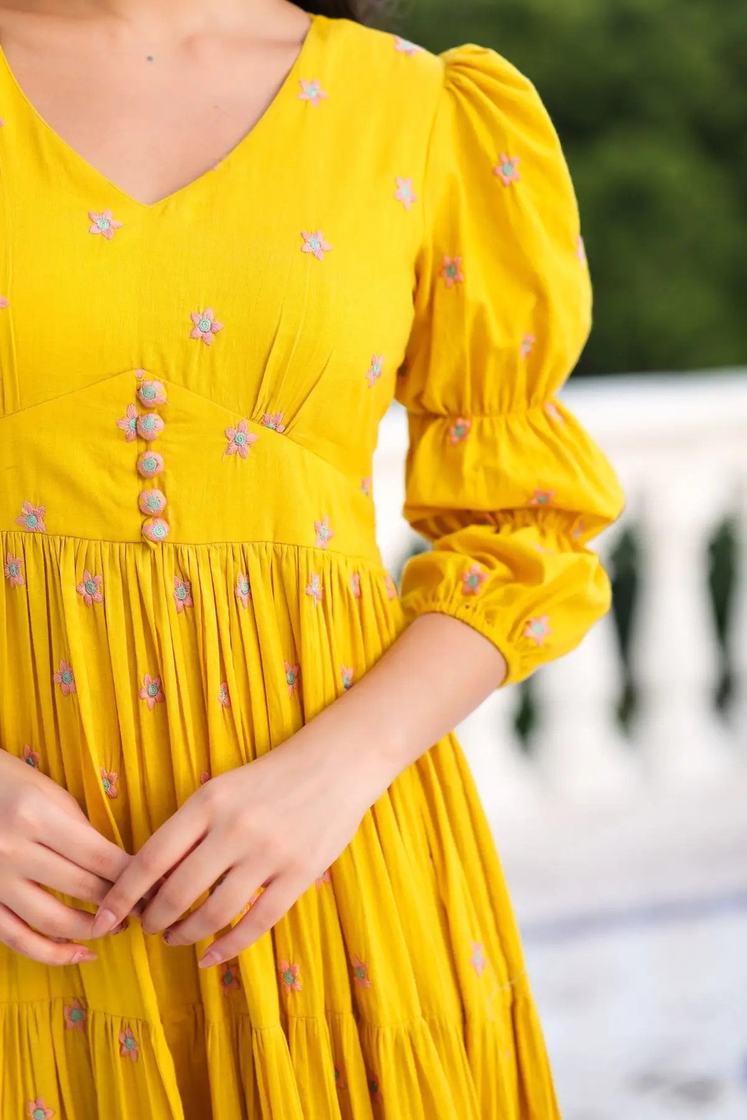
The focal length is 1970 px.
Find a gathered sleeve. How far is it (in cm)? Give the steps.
Position in the image: (503, 375)
Edges: (485, 48), (516, 680)
Apparent span = sqrt((516 - 485)^2 + (680 - 48)^2) = 633 px
Physical span: about 35.0 cm
Depth = focal length * physical span / apparent span = 1970 * 35.0 / 633 = 108.9 cm
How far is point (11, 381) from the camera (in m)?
0.977
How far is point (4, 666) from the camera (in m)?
1.007
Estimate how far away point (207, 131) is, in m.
1.033
